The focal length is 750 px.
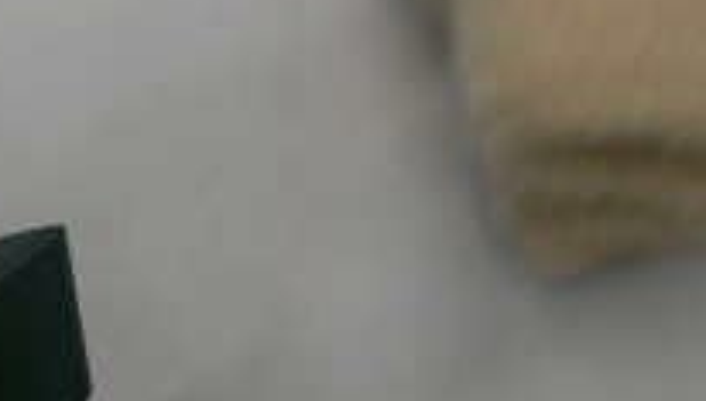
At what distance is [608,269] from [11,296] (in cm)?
10.3

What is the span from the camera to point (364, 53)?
0.531 ft

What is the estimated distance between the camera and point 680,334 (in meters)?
0.130

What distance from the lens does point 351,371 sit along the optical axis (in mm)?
126

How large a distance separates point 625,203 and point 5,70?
0.123m

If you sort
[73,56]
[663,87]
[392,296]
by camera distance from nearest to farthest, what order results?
1. [663,87]
2. [392,296]
3. [73,56]

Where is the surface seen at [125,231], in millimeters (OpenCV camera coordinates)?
(-42, 6, 139)

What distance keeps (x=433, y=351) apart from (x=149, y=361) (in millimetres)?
49

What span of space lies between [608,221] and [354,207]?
47mm

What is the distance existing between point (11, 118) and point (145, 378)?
0.062 metres

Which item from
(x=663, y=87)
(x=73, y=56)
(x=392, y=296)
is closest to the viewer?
(x=663, y=87)

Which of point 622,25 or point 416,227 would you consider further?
point 416,227

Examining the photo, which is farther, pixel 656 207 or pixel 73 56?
pixel 73 56

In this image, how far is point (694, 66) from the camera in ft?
0.358

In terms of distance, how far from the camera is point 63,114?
15.2 cm

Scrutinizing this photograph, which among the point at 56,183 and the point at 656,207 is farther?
the point at 56,183

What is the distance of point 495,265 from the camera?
0.449ft

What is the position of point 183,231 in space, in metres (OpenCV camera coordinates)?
(-0.031, 0.006, 0.140)

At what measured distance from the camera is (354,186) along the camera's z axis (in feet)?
0.476

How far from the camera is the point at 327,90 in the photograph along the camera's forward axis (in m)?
0.157

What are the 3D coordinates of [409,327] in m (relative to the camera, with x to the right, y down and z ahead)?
(0.010, 0.023, 0.130)

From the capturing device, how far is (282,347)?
128mm
